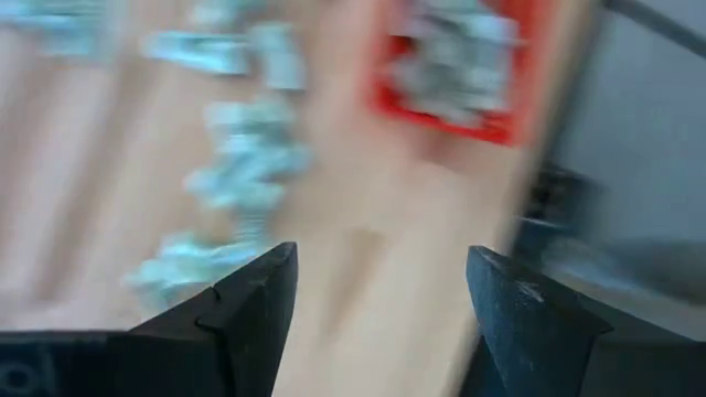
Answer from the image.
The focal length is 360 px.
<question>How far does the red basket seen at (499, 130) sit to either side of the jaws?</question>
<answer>Right 10.0 cm.</answer>
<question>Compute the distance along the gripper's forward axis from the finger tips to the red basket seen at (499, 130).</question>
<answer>18.0 cm.</answer>
